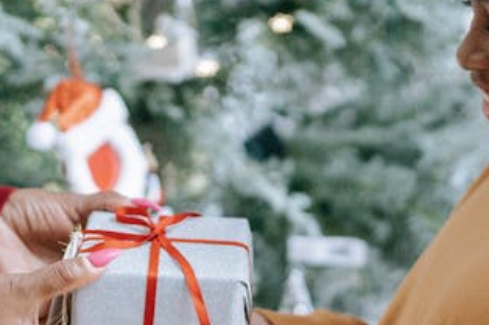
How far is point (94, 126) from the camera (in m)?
1.20
